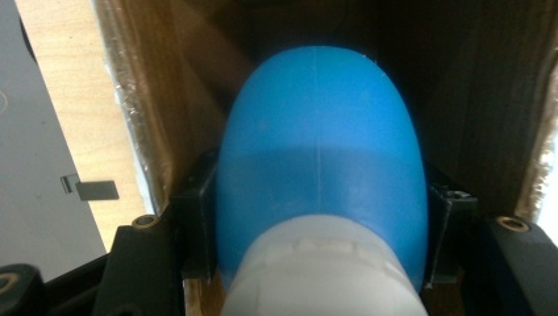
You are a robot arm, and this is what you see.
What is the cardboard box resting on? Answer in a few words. a light wooden surface
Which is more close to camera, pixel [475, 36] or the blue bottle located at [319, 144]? the blue bottle located at [319, 144]
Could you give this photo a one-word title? Grasp
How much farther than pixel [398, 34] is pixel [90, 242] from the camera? 99.0 centimetres
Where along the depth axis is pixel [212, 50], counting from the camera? 12.1 centimetres
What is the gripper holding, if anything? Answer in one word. bottle
